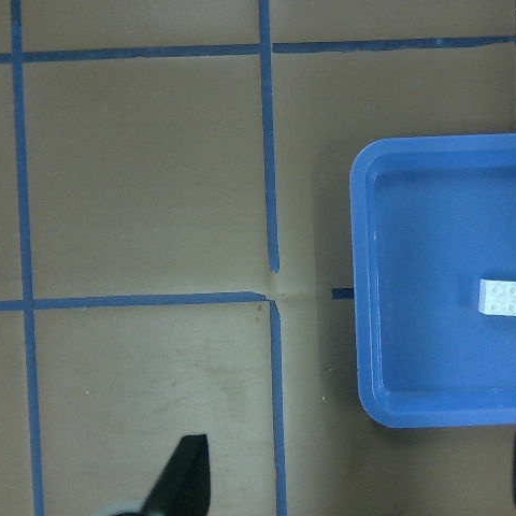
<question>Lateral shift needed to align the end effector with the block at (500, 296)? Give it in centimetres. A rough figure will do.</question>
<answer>right 15 centimetres</answer>
